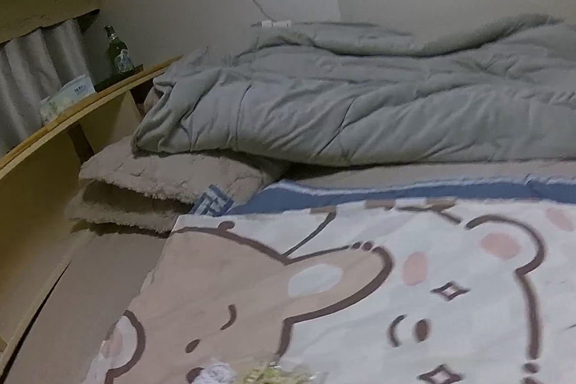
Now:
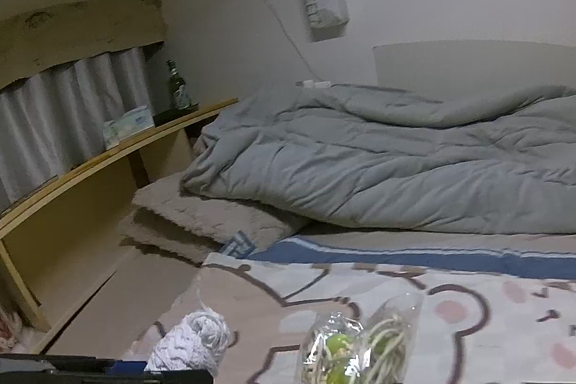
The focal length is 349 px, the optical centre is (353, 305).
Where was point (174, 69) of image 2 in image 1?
[113, 35]
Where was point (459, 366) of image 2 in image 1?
[533, 309]
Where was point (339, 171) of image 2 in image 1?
[322, 104]
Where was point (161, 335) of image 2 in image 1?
[134, 326]
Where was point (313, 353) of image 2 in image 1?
moved
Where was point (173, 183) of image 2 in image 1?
[124, 146]
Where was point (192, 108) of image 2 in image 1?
[136, 69]
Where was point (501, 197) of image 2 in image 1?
[511, 122]
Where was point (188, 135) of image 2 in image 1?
[134, 99]
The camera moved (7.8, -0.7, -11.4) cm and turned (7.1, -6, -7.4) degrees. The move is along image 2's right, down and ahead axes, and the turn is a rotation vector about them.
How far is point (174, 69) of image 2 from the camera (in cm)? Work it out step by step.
In image 1: (113, 35)
Lens distortion: too large to triangulate
Estimated depth ≈ 102.5 cm
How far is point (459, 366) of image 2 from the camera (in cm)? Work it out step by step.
In image 1: (533, 309)
Lens distortion: too large to triangulate
Estimated depth ≈ 40.4 cm
